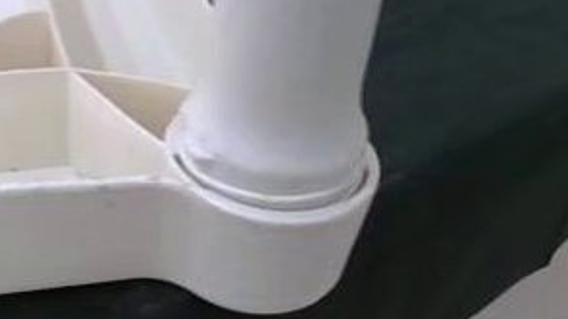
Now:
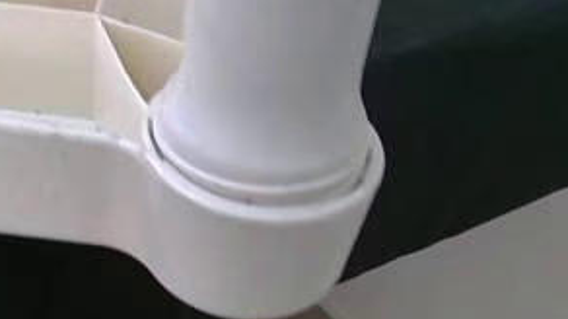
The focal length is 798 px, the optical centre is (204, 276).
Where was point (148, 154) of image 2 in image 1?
moved
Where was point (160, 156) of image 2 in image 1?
moved
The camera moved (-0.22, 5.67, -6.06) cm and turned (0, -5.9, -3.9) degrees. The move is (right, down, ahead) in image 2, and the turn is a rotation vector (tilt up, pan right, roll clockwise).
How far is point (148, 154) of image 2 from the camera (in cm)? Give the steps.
Match in image 1: it moved, so can't triangulate
Depth ≈ 20.0 cm
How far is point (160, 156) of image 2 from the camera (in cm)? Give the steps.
Match in image 1: it moved, so can't triangulate
Depth ≈ 20.1 cm
